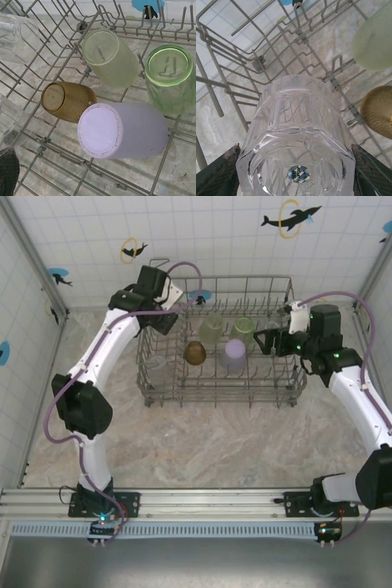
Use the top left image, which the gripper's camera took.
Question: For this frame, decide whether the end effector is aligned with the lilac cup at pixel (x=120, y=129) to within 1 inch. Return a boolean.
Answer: False

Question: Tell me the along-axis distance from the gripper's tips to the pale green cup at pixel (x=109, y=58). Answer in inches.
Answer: About 8.9 inches

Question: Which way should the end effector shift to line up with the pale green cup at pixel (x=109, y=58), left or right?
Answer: Left

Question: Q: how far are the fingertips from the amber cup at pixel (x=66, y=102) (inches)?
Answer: About 9.8 inches

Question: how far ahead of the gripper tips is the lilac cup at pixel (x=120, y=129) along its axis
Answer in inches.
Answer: About 4.3 inches

